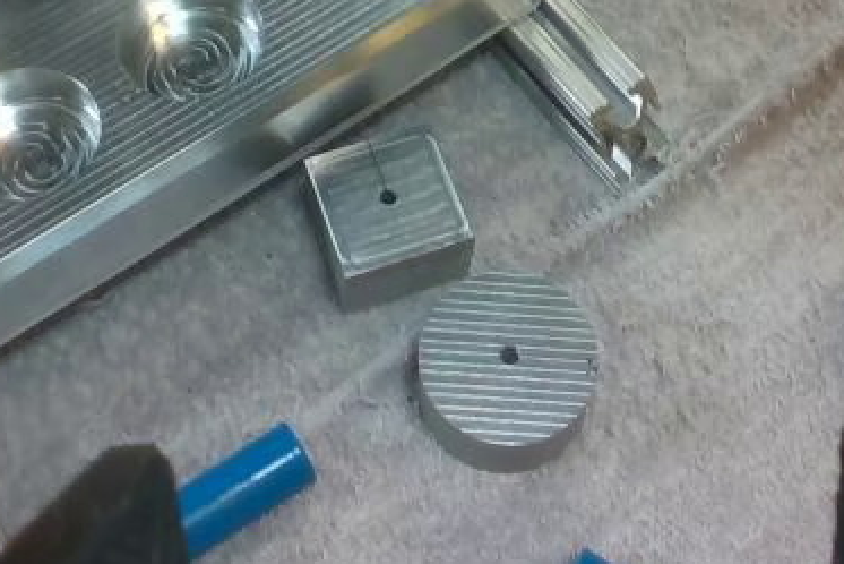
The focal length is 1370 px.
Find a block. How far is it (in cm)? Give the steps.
Position in the image: (388, 218)
Opposite edges: (363, 142), (413, 292)
Size in the image = √((413 − 363)² + (292 − 142)²) = 158 px
Real size ≈ 4.6 cm
Depth = focal length × real size / size in the image = 1370 × 4.6 / 158 = 39.9 cm
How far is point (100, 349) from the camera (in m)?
0.399
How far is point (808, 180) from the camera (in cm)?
43.6
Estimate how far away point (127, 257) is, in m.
0.385
